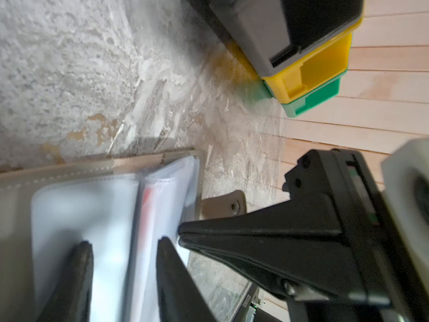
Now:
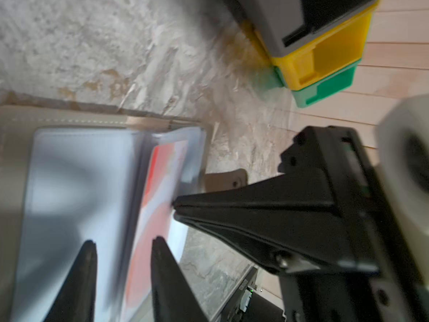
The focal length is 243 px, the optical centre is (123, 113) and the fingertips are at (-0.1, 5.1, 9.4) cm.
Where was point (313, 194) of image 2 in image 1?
[320, 223]
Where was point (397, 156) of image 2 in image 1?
[406, 195]
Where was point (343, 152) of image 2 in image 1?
[349, 177]
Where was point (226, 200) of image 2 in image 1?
[230, 228]
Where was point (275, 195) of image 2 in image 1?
[281, 223]
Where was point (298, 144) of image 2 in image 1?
[302, 166]
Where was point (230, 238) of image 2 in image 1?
[236, 265]
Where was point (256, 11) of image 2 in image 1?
[243, 38]
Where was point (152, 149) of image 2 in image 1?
[146, 190]
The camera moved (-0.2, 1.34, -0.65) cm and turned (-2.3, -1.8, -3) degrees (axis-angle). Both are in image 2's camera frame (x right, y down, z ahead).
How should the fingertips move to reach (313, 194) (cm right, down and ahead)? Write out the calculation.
In image 1: (320, 223)
Lens distortion: small
Corrected for the turn = (320, 223) rotated by (2.3, 1.8, 3) degrees = (323, 224)
Parallax in y = 224 - 194 = 30 px
Pixels from centre = 224 - 113 = 111 px
Depth = (focal length * move down - pixels from centre * move ahead) / parallax = (243 * 1.34 - 111 * (-0.65)) / 30 = (325.62 - (-72.15)) / 30 = 397.77 / 30 = 13.3 cm
Right of the camera: about 10.4 cm
Down from the camera: about 4.2 cm
Offset = (right, down, depth) - fingertips = (10.4, 4.2, 13.3) - (-0.1, 5.1, 9.4) = (10.5, -0.9, 3.9) cm
Is that point where the fingertips would close? no
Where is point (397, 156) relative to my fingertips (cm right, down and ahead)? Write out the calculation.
In image 1: (406, 195)
Lens distortion: small
Corrected for the turn = (406, 195) rotated by (2.3, 1.8, 3) degrees = (416, 202)
Parallax in y = 202 - 156 = 46 px
Pixels from centre = 202 - 113 = 89 px
Depth = (focal length * move down - pixels from centre * move ahead) / parallax = (243 * 1.34 - 89 * (-0.65)) / 46 = (325.62 - (-57.85)) / 46 = 383.47 / 46 = 8.3 cm
Right of the camera = (x - centre x) * depth / focal length = (397 - 123) * 8.3 / 243 = 9.4 cm
Down from the camera = (y - centre y) * depth / focal length = (156 - 113) * 8.3 / 243 = 1.5 cm
Offset = (right, down, depth) - fingertips = (9.4, 1.5, 8.3) - (-0.1, 5.1, 9.4) = (9.5, -3.6, -1.1) cm
Is that point where the fingertips would close? no
